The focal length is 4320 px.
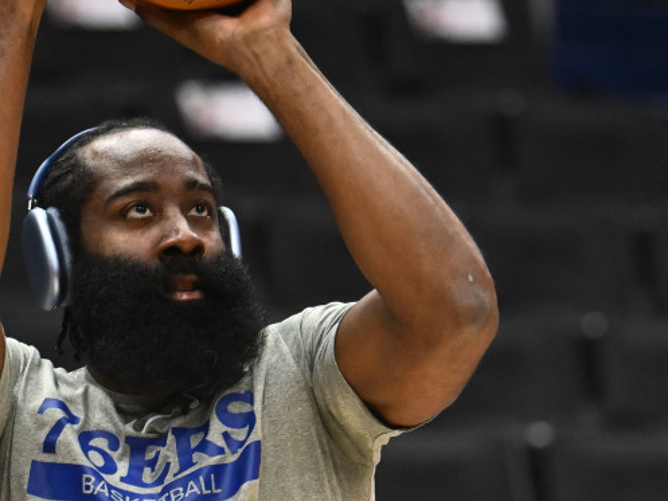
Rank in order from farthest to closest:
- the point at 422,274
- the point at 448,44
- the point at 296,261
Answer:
the point at 448,44 → the point at 296,261 → the point at 422,274

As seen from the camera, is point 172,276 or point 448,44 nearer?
point 172,276

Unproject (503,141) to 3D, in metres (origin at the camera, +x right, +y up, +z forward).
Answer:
(0.57, 0.37, 14.59)

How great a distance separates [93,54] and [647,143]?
1.91 m

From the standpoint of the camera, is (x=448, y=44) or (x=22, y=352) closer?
(x=22, y=352)

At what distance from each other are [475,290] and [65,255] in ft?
1.80

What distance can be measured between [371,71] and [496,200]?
3.60ft

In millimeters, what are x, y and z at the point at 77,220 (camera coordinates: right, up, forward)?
(-261, 30, 4397)

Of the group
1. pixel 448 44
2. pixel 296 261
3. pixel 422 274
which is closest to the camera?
pixel 422 274

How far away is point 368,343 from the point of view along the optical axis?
4093 mm

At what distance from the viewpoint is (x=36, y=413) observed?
4.23m

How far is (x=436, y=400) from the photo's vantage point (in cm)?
408

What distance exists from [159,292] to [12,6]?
35 centimetres

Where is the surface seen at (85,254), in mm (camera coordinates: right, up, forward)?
(-252, -4, 4381)

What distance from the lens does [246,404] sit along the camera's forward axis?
4238 mm

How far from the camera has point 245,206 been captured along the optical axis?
13.1 m

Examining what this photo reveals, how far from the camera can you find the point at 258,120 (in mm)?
13866

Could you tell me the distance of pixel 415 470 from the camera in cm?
1139

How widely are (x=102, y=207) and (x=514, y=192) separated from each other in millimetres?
10080

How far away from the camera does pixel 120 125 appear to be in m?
4.51

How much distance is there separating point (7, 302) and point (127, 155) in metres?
7.71

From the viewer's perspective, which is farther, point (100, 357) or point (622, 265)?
point (622, 265)

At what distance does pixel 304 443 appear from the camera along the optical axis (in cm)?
419
